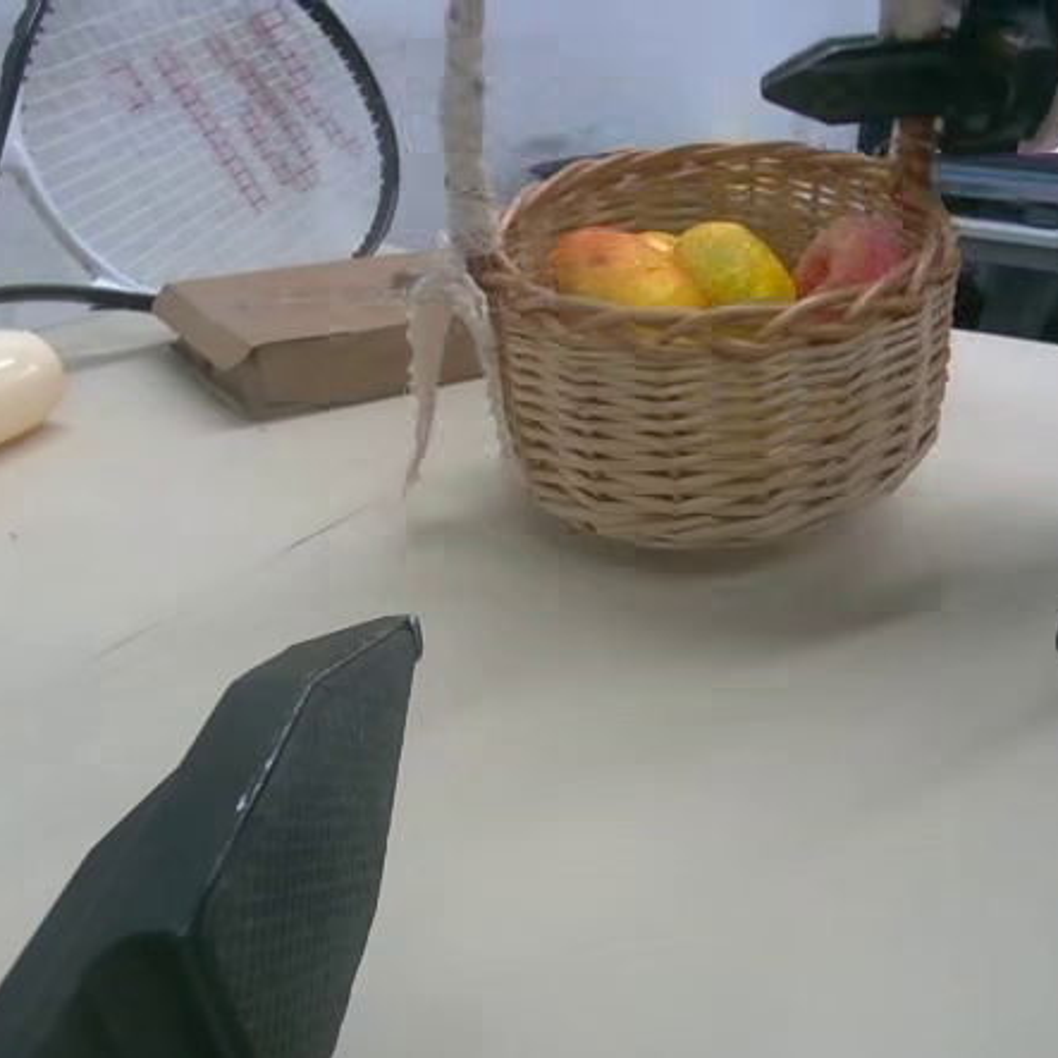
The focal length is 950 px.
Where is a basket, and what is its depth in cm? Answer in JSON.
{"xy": [734, 423], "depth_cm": 32.4}
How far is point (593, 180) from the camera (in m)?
0.43
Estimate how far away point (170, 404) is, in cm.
55.3
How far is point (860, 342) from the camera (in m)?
0.32
